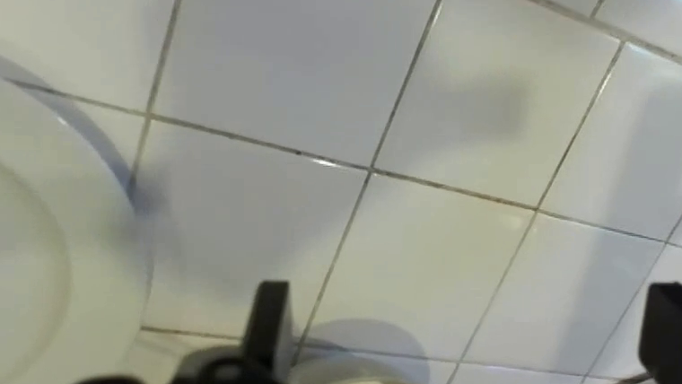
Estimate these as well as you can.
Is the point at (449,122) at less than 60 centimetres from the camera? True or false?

True

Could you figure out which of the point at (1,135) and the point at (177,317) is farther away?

The point at (177,317)

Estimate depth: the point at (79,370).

Approx. 31.0 centimetres

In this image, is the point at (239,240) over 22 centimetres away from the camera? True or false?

True

